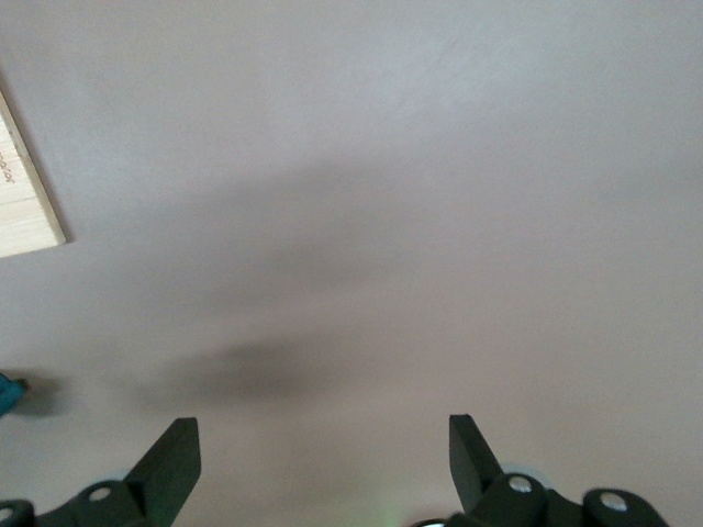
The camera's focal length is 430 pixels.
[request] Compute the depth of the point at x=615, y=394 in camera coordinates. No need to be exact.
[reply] ~59 cm
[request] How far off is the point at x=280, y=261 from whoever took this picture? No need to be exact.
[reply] ~55 cm
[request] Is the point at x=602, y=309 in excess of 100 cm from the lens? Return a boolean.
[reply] false
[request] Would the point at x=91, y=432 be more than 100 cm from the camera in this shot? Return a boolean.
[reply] false
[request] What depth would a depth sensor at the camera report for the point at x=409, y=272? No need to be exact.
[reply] ~55 cm
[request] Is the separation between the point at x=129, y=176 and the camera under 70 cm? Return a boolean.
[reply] true
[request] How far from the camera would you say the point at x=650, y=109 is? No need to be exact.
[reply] ~47 cm
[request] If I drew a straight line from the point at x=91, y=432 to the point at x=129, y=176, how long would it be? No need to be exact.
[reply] ~41 cm
